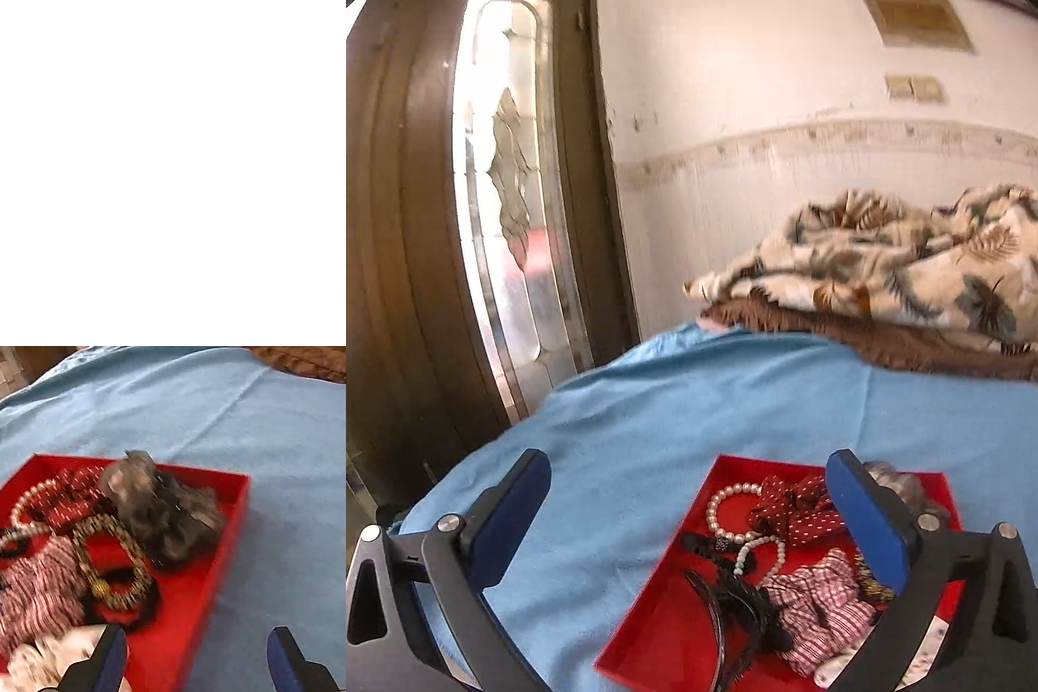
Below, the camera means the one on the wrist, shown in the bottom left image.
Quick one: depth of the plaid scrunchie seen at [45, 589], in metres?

Somewhere near 0.208 m.

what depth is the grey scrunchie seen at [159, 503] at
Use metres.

That's 0.231 m.

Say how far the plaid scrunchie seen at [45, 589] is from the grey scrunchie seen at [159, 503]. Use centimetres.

It comes to 9.8 cm.

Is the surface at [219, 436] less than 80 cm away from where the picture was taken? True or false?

True.

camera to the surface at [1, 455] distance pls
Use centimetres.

About 44.9 cm.

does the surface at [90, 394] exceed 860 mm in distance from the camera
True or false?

False.

